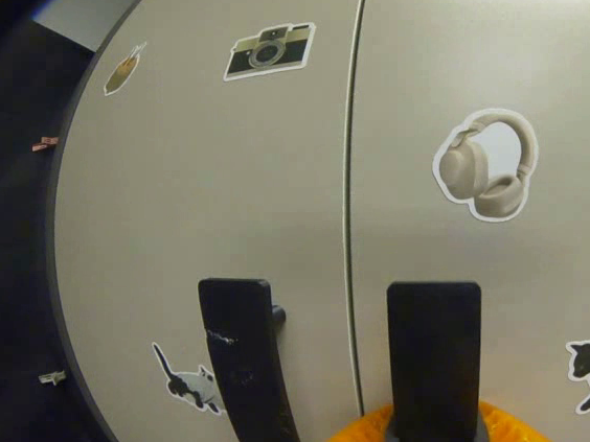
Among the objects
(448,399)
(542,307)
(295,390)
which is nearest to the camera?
(448,399)

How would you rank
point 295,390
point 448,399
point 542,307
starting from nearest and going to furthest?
point 448,399, point 542,307, point 295,390

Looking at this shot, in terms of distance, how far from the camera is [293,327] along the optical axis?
176 millimetres

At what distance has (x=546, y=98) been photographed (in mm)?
134

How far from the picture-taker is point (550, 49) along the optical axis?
0.428 ft

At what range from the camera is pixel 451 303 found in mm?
94

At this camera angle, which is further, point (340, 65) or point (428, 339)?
point (340, 65)

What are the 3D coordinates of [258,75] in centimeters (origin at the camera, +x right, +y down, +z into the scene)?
(-3.1, -10.0, 19.1)

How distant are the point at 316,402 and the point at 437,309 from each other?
121 millimetres

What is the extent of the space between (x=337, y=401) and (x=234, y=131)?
7.23 inches

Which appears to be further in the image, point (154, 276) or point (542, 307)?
point (154, 276)

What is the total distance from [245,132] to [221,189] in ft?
0.127

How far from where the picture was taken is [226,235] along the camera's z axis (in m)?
0.190

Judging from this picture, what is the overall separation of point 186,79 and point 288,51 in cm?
8.2

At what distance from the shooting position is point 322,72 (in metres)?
0.182

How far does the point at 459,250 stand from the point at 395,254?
0.104ft

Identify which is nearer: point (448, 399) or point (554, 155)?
point (448, 399)

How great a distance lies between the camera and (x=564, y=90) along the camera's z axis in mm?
130

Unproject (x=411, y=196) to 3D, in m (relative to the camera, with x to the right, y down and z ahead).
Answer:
(0.056, -0.014, 0.156)

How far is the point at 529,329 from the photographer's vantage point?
0.133m

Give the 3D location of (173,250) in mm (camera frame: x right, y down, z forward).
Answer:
(-81, 18, 207)

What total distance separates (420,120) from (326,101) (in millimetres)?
54

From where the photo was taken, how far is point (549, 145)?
133mm
